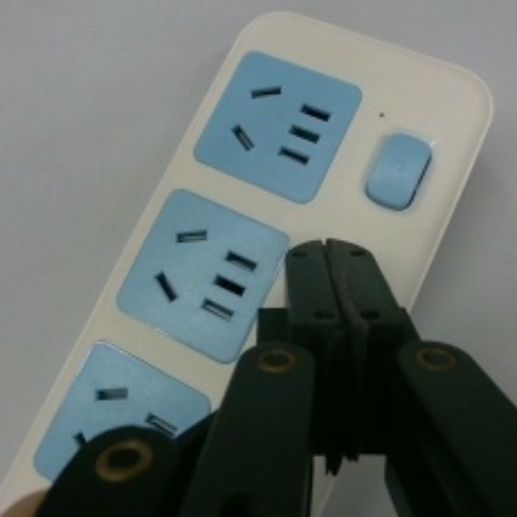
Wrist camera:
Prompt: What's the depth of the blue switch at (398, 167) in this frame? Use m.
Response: 0.117 metres

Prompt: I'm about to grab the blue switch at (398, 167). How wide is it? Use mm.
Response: 12 millimetres

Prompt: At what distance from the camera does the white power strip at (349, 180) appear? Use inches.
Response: 4.7 inches

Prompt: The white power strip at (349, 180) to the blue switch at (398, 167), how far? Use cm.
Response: 1.2 centimetres

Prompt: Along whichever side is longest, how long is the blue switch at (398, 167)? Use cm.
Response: 1.8 centimetres

